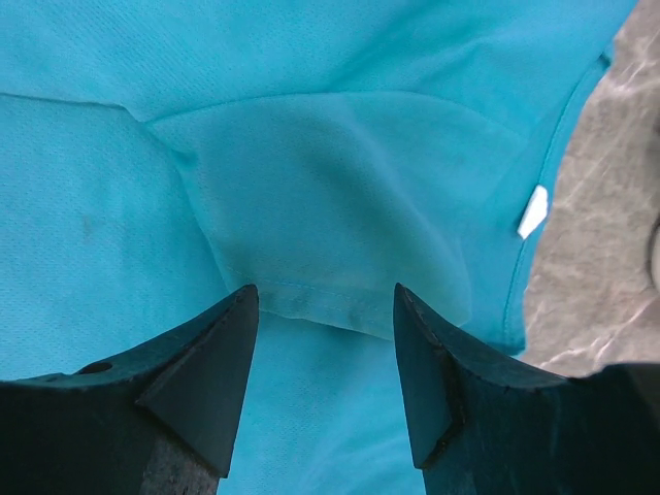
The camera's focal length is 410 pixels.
Prompt: Based on this photo, does the end effector appear left of the small white tag? (Y/N)
Response: Y

Prompt: Horizontally in the photo, is the path from the teal cloth at 324,154 to the small white tag to the right or to the left?
Response: Right

